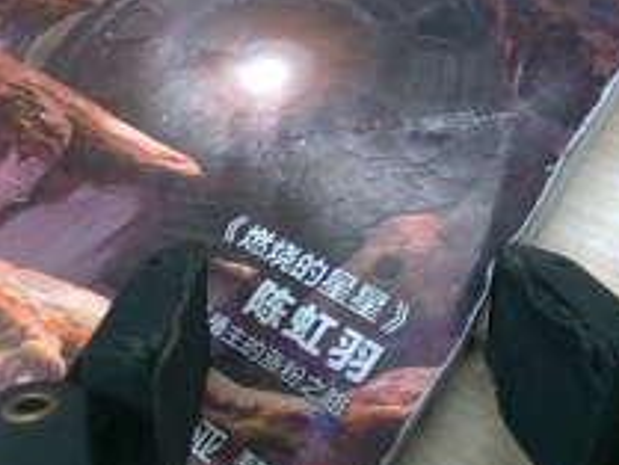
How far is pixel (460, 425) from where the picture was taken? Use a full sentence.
The distance between the lens and pixel (460, 425) is 9.7 centimeters.
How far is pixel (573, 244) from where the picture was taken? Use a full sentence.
The distance between the lens and pixel (573, 244) is 11.5 centimeters.
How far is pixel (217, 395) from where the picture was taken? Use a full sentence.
The distance between the lens and pixel (217, 395) is 8.9 centimeters.
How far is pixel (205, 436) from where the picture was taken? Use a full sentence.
The distance between the lens and pixel (205, 436) is 8.6 centimeters.
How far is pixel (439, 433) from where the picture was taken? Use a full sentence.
The distance between the lens and pixel (439, 433) is 9.5 centimeters.
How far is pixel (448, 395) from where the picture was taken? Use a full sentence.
The distance between the lens and pixel (448, 395) is 9.3 centimeters.
